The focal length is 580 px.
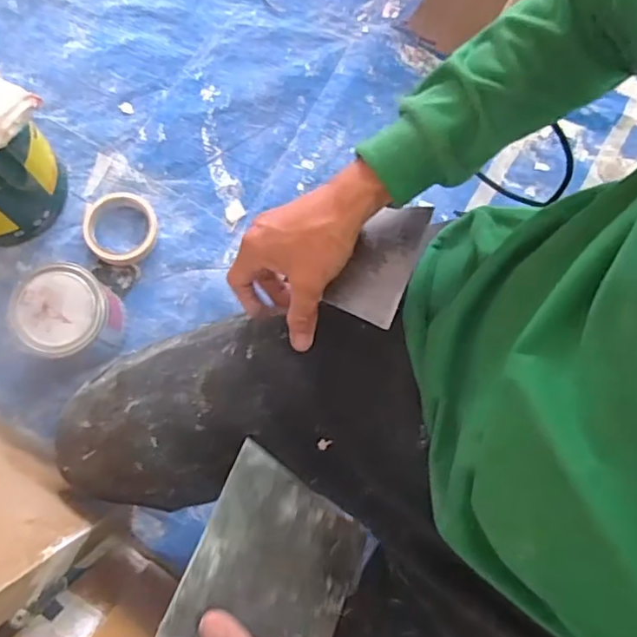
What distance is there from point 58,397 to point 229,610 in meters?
0.496

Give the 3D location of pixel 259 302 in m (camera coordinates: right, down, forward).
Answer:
(-0.051, -0.014, 0.490)

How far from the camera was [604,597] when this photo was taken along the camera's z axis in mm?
319

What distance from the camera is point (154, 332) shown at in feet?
2.413

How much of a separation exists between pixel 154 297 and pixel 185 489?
0.301m

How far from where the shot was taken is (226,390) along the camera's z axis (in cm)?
46.3

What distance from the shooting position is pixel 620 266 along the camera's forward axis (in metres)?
0.294

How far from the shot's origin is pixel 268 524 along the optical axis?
13.30 inches

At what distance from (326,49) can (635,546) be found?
0.741 meters

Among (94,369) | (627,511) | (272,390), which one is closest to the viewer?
(627,511)

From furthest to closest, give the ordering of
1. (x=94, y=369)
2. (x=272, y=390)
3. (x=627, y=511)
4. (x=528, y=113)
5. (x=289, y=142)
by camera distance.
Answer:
(x=289, y=142), (x=94, y=369), (x=272, y=390), (x=528, y=113), (x=627, y=511)

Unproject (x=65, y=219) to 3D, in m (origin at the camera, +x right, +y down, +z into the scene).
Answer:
(-0.341, -0.133, 0.756)

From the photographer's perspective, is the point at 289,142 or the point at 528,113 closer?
the point at 528,113

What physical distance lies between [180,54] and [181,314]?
37.8 cm

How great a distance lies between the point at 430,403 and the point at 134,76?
2.117 ft

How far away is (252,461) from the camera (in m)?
0.340

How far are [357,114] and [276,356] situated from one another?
476mm

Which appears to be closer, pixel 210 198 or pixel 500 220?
pixel 500 220

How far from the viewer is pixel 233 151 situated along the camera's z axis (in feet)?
2.608

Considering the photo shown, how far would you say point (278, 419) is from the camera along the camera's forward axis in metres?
0.465

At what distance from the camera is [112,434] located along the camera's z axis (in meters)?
0.497

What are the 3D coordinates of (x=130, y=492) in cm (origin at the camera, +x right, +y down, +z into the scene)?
(-17.7, 16.3, 53.6)

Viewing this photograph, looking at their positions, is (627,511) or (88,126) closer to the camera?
(627,511)
